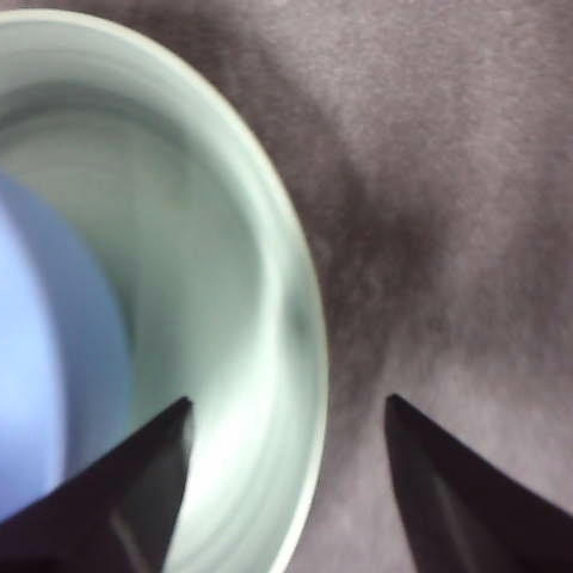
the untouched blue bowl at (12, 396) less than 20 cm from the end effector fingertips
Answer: Yep.
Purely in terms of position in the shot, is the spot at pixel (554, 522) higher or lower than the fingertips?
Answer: Lower.
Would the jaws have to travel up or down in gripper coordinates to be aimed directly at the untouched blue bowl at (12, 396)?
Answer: Down.
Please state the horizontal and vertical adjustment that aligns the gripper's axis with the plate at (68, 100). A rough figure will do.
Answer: Left by 7 cm / up by 6 cm.
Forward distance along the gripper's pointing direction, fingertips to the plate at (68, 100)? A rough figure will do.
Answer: 9 cm.
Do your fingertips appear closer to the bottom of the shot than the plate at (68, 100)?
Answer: Yep.
